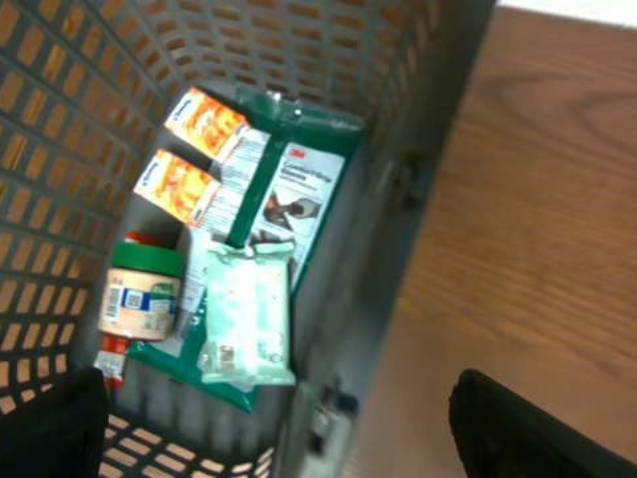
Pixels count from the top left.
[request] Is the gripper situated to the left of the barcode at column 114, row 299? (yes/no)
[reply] No
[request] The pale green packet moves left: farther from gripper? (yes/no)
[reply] Yes
